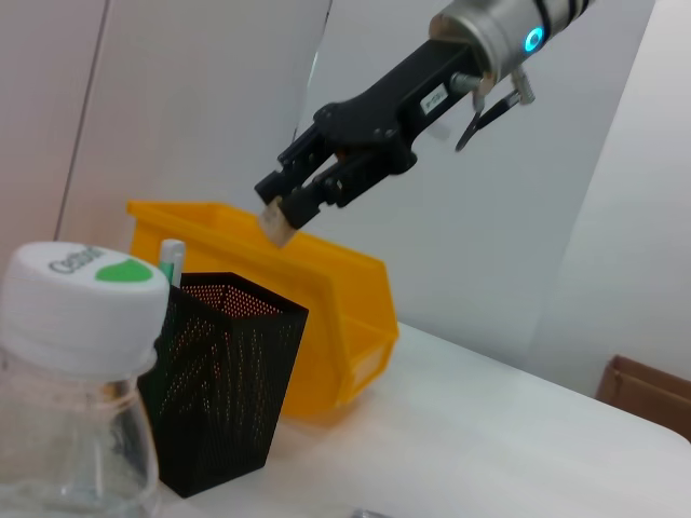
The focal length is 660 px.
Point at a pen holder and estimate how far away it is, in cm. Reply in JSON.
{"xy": [229, 342], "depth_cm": 35.7}
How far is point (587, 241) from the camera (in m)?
2.589
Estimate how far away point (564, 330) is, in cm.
266.5
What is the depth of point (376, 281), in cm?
60.0
